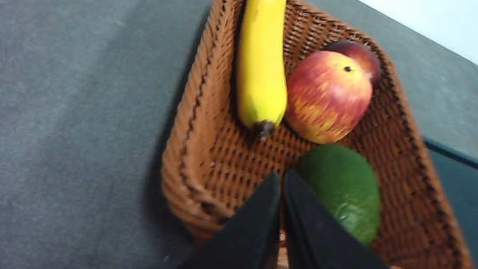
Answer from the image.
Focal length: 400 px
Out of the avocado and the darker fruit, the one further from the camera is the darker fruit.
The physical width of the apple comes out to 7.6 centimeters.
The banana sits 32.2 centimeters from the camera.
